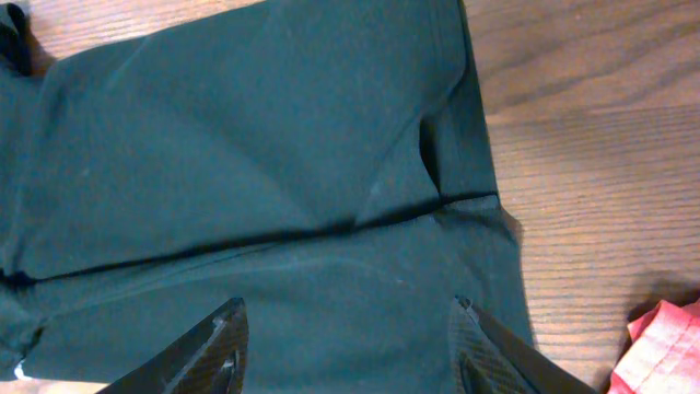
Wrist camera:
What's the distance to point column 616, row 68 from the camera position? About 20.8 cm.
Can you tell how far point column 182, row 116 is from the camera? About 28.9 cm.
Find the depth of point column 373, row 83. About 24.8 cm.
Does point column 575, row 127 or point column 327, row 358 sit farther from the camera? Point column 327, row 358.
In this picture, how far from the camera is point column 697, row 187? About 19.7 cm.
